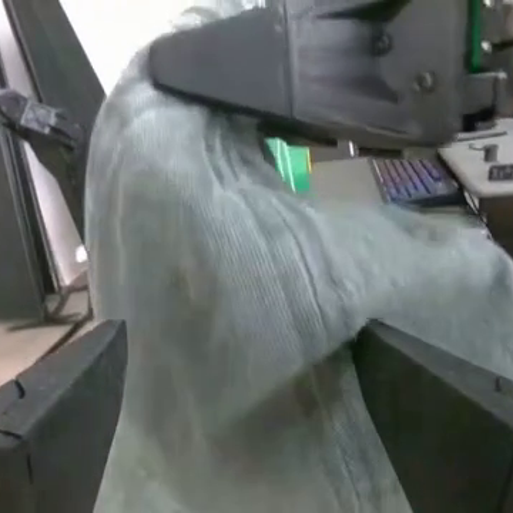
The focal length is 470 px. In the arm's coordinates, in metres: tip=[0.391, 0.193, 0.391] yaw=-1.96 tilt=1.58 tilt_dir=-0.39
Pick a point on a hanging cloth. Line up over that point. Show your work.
Hanging cloth: pixel (238, 328)
Going straight down, the gripper lands at: (248, 333)
Error right in the picture ≈ -0.002 m
Error up in the picture ≈ -0.001 m
Picture right, in the arm's axes = (cos(yaw), sin(yaw)) = (cos(-1.96), sin(-1.96)) = (-0.379, -0.925)
Picture up, in the arm's axes = (-sin(yaw), cos(yaw)) = (0.925, -0.379)
Move = error right × picture right + error up × picture up = -0.002 × (-0.379, -0.925) + (-0.001) × (0.925, -0.379) = (0.000, 0.002) m
Target = tip + move = (0.391, 0.193) + (0.000, 0.002) = (0.391, 0.195) m
Length of the move = √(0.000² + 0.002²) = 0.002 m
Already lined up (within 0.02 m)? 0.002 < 0.02, so yes
